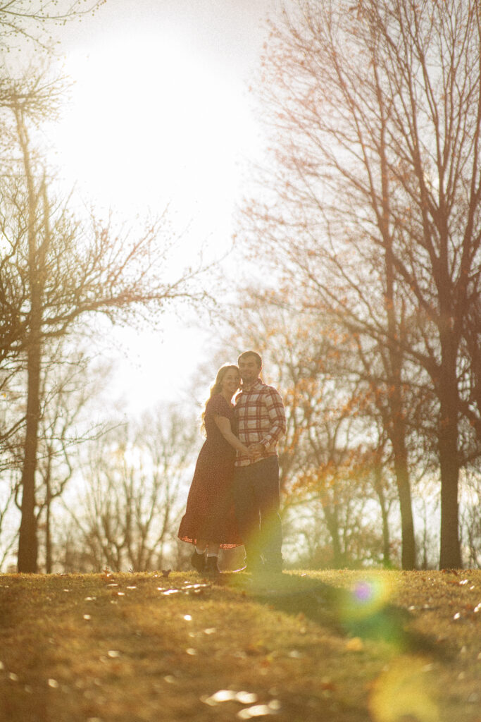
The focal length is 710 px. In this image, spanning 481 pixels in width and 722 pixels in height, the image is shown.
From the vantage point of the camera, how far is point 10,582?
26.7 ft

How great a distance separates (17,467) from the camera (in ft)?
35.2

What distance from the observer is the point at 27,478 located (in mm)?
15195

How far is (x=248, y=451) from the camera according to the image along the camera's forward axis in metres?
7.52

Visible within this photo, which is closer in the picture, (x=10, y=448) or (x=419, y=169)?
(x=10, y=448)

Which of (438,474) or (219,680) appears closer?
(219,680)

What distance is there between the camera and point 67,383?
1110 cm

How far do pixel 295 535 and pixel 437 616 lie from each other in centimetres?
2537

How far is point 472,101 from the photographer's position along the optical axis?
12648 mm

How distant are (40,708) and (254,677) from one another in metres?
1.07

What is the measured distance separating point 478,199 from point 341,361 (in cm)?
396

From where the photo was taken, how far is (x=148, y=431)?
4038 cm

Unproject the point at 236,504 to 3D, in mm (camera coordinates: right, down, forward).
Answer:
(-46, 1548, 7723)

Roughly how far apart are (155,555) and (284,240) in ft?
92.1

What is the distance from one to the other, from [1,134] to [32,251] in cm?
458

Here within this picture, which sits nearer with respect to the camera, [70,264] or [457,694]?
[457,694]

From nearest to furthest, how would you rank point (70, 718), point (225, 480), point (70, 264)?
1. point (70, 718)
2. point (225, 480)
3. point (70, 264)

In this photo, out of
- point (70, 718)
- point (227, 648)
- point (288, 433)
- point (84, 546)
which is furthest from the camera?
point (84, 546)

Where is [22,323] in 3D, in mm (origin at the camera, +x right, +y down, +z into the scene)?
(-2697, -458, 8859)

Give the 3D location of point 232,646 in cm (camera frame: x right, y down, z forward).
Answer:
(-5, 171, 429)

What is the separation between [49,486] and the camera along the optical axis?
28297 millimetres

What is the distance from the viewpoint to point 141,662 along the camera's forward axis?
4.03m

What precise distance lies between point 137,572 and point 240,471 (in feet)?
8.84
